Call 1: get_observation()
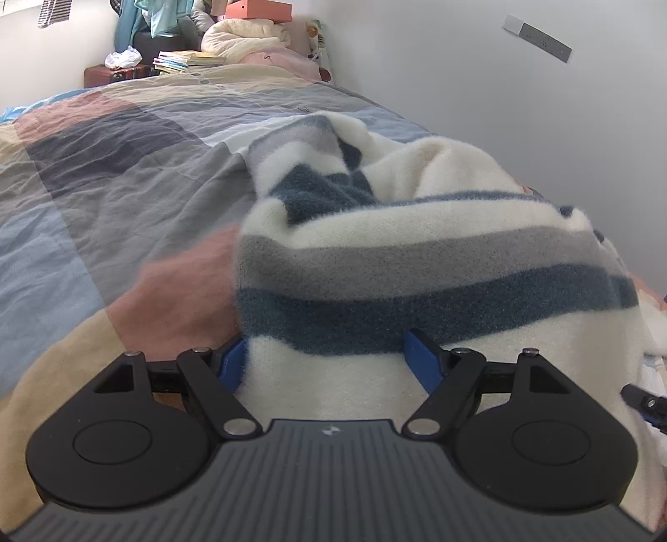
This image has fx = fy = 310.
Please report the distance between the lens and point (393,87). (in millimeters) 1447 mm
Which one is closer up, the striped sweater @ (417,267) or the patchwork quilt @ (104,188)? the striped sweater
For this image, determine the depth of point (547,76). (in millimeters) 1001 mm
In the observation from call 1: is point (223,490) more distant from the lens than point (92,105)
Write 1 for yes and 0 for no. 0
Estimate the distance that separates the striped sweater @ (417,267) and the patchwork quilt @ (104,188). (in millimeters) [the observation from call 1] 269 mm
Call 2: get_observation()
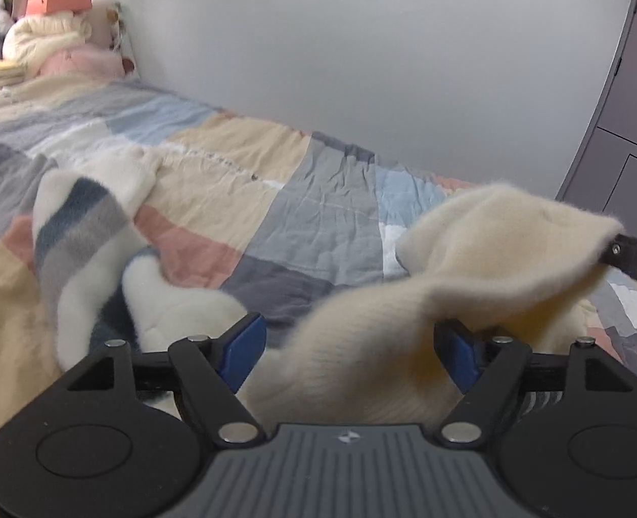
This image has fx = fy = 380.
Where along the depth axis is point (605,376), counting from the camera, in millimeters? 71 mm
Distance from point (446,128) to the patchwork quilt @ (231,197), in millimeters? 1461 mm
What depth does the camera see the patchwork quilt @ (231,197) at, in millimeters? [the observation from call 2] 520 mm
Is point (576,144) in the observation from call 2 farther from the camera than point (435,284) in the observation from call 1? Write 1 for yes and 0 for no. 1
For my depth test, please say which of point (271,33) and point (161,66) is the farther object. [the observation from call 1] point (271,33)
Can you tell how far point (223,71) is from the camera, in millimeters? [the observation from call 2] 1638 mm
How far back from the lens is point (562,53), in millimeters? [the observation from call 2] 1368 mm
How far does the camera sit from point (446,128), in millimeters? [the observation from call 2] 1663 mm
